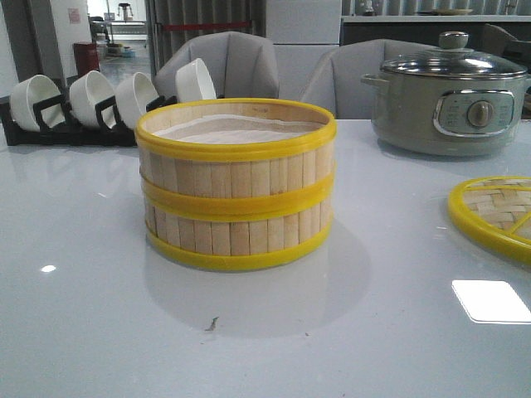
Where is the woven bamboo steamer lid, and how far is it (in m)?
(497, 209), 0.459 m
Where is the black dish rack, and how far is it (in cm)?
(54, 127), 84.1 cm
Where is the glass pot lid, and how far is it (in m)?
(453, 56), 0.698 m
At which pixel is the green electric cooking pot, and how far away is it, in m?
(438, 115), 0.642 m
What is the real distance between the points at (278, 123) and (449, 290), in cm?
29.4
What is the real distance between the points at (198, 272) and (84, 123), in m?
0.508
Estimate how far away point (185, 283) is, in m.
0.391
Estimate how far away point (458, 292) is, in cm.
37.6
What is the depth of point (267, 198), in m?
0.378
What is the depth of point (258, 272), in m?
0.403
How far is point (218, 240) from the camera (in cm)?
38.9
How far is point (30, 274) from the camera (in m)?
0.401
